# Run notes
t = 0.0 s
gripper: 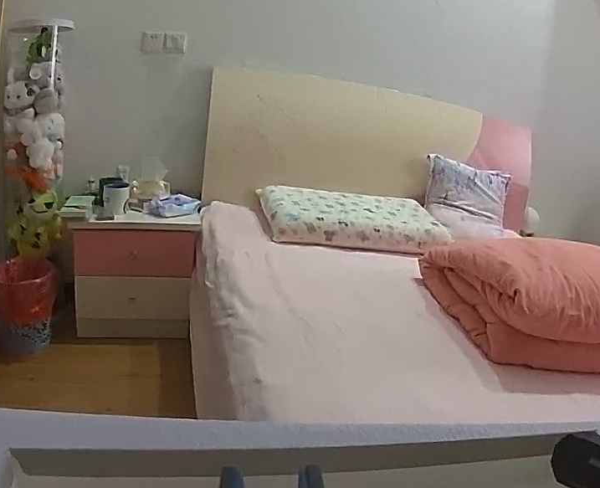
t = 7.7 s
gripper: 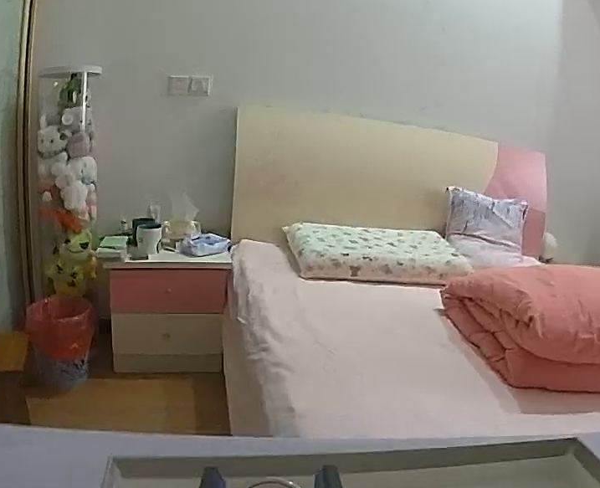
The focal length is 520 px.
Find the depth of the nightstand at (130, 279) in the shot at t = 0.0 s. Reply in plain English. Close to 5.8 ft.
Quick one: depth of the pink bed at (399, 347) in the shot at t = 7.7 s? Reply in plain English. It's 4.2 ft away.
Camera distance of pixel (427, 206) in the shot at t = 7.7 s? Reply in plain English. 7.4 ft from the camera.
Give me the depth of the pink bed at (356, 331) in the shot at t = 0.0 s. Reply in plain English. 3.8 ft, roughly.
